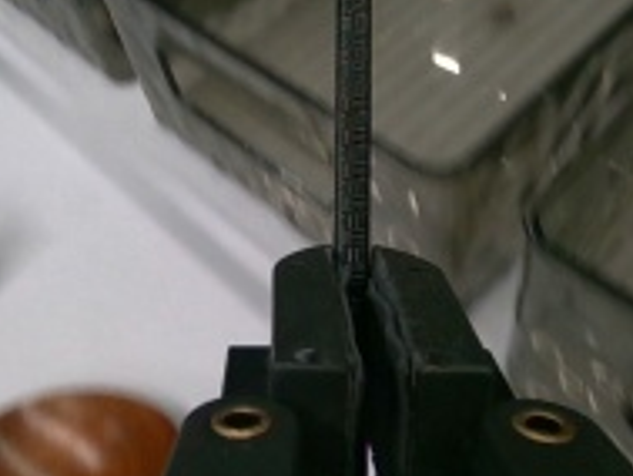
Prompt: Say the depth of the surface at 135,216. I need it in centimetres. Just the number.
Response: 26.4

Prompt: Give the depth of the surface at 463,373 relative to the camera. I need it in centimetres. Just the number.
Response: 7.3

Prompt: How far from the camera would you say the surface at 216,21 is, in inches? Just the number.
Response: 11.5

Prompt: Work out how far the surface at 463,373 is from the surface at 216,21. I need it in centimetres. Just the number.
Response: 24.7

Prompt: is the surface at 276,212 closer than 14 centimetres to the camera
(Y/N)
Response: N

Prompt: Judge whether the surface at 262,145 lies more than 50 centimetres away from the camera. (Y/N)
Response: N

